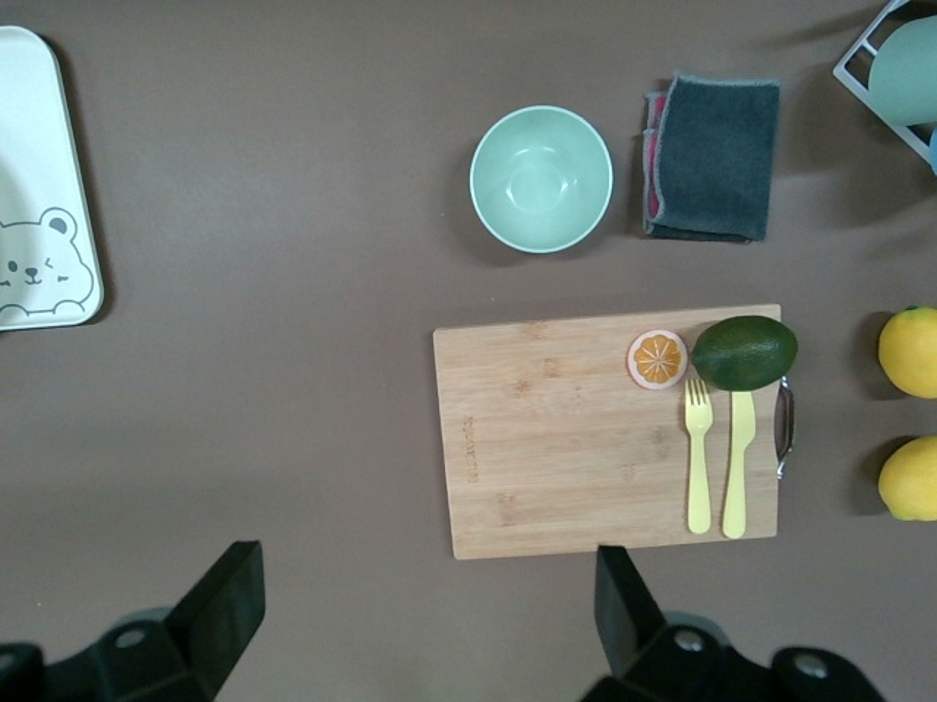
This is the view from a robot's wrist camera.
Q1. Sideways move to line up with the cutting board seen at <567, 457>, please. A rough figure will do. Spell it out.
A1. One hundred seven millimetres right

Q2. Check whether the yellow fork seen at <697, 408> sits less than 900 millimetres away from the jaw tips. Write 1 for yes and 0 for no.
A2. 1

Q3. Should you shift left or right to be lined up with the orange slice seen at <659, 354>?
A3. Right

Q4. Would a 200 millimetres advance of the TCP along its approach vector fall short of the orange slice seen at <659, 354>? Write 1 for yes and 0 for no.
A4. 1

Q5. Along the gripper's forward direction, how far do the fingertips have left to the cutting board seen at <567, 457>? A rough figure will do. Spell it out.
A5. Three hundred eighty-three millimetres

